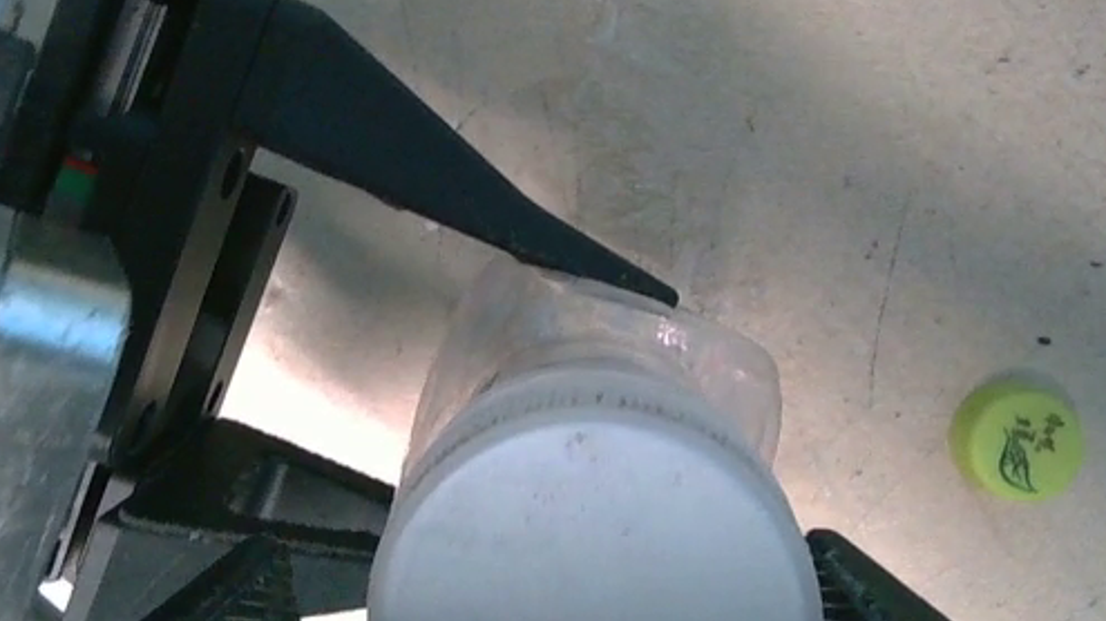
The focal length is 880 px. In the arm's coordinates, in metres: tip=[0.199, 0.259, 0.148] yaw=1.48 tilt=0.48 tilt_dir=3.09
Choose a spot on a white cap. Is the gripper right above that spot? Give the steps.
White cap: pixel (584, 610)
Going straight down, the gripper lands at: (541, 579)
Offset right in the picture ≈ 0.005 m
Offset up in the picture ≈ 0.004 m
Picture right, in the arm's axes = (cos(yaw), sin(yaw)) = (cos(1.48), sin(1.48)) = (0.091, 0.996)
Picture up, in the arm's axes = (-sin(yaw), cos(yaw)) = (-0.996, 0.091)
Move = offset right × picture right + offset up × picture up = 0.005 × (0.091, 0.996) + 0.004 × (-0.996, 0.091) = (-0.004, 0.005) m
Target = tip + move = (0.199, 0.259) + (-0.004, 0.005) = (0.195, 0.264) m
Length of the move = √((-0.004)² + 0.005²) = 0.006 m
Lined up (within 0.02 m)? 0.006 < 0.02, so yes
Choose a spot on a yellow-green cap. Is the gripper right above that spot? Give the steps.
Yellow-green cap: pixel (1017, 434)
Going straight down, the gripper lands at: (541, 579)
Offset right in the picture ≈ 0.120 m
Offset up in the picture ≈ -0.008 m (measured in the arm's xy plane; from this camera angle, the point appears above the landing spot)
Picture right, in the arm's axes = (cos(yaw), sin(yaw)) = (cos(1.48), sin(1.48)) = (0.091, 0.996)
Picture up, in the arm's axes = (-sin(yaw), cos(yaw)) = (-0.996, 0.091)
Move = offset right × picture right + offset up × picture up = 0.120 × (0.091, 0.996) + (-0.008) × (-0.996, 0.091) = (0.019, 0.119) m
Target = tip + move = (0.199, 0.259) + (0.019, 0.119) = (0.218, 0.378) m
Length of the move = √(0.019² + 0.119²) = 0.121 m
Lined up (within 0.02 m)? 0.121 ≥ 0.02, so no
